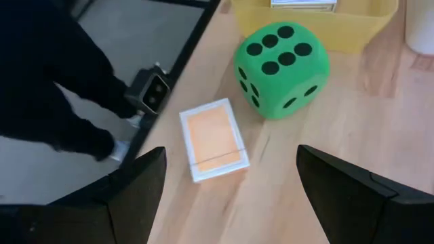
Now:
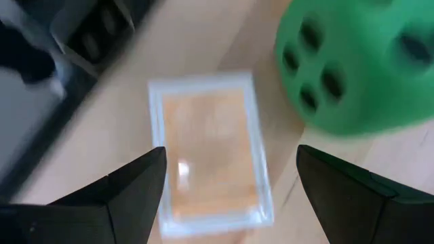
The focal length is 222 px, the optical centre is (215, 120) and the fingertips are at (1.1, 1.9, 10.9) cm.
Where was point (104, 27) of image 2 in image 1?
[156, 91]
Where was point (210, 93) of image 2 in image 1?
[209, 110]
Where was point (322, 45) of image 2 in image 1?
[246, 77]
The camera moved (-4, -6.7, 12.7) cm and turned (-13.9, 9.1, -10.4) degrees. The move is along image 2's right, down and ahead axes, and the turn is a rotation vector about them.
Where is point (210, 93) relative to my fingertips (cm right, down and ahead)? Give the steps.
In image 1: (209, 110)
Lens distortion: small
Corrected for the turn = (209, 110) rotated by (13.9, -9.1, 10.4) degrees = (179, 50)
Disparity in y = 50 − 93 = -43 px
Pixels from centre = 50 − 120 = -70 px
Depth = (focal length × move down − pixels from centre × move ahead) / disparity = (222 × (-6.7) − (-70) × 12.7) / (-43) = (-1487.4 − (-889)) / (-43) = -598.4 / (-43) = 13.9 cm
Right of the camera = (x − centre x) × depth / focal length = (210 − 215) × 13.9 / 222 = -0.3 cm
Down from the camera = (y − centre y) × depth / focal length = (93 − 120) × 13.9 / 222 = -1.7 cm
From the fingertips = (right, down, depth) − fingertips = (-0.3, -1.7, 13.9) − (1.1, 1.9, 10.9) = (-1.4, -3.6, 3.0) cm
Would closing now pinch that exact spot? no
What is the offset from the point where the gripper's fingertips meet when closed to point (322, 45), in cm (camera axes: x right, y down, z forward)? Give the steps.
In image 1: (246, 77)
Lens distortion: small
Corrected for the turn = (246, 77) rotated by (13.9, -9.1, 10.4) degrees = (224, 22)
Disparity in x = 224 − 322 = -98 px
Pixels from centre = 224 − 215 = 9 px
Depth = (focal length × move right − pixels from centre × move ahead) / disparity = (222 × (-4) − 9 × 12.7) / (-98) = (-888 − 114.3) / (-98) = -1002.3 / (-98) = 10.2 cm
Right of the camera = (x − centre x) × depth / focal length = (322 − 215) × 10.2 / 222 = 4.9 cm
Down from the camera = (y − centre y) × depth / focal length = (45 − 120) × 10.2 / 222 = -3.4 cm
From the fingertips = (right, down, depth) − fingertips = (4.9, -3.4, 10.2) − (1.1, 1.9, 10.9) = (3.8, -5.3, -0.7) cm
Would closing now pinch that exact spot? no
